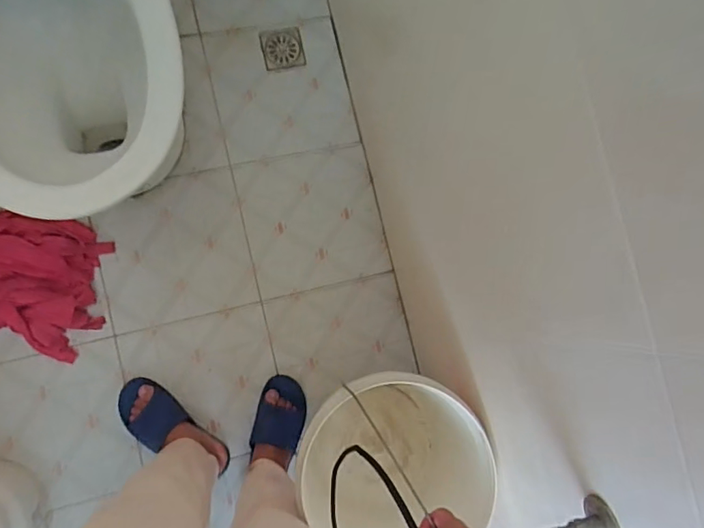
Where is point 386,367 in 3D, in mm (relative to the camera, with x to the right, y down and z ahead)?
(74, 222, 1099)

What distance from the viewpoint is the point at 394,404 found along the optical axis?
1.066 meters

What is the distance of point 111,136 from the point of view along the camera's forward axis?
95.6 centimetres

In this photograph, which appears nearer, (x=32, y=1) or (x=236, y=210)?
(x=32, y=1)

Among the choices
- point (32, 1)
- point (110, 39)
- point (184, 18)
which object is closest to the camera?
point (32, 1)

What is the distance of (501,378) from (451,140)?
0.396m

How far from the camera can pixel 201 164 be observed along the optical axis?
1102mm

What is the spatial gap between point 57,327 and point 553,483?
0.924m

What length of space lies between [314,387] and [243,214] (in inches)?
15.75

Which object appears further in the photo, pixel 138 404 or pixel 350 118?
pixel 350 118

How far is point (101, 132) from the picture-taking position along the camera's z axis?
94.8 cm

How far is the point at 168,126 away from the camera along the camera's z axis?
739 millimetres

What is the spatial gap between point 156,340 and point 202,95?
0.533 m

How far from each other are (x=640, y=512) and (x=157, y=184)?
39.16 inches

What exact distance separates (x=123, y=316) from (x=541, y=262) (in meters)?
0.812

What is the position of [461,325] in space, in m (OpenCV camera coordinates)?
(0.179, 0.100, 0.837)

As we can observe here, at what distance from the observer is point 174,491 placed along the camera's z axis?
0.718 m

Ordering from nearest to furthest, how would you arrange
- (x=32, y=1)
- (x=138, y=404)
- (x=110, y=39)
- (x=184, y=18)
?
(x=32, y=1), (x=110, y=39), (x=138, y=404), (x=184, y=18)

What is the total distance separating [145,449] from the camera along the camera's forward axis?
1015 mm

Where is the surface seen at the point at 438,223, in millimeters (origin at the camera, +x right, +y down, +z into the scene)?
(151, -71, 895)

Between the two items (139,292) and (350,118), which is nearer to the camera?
(139,292)

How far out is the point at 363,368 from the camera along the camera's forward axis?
1096mm

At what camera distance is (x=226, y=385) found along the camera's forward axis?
1.063m
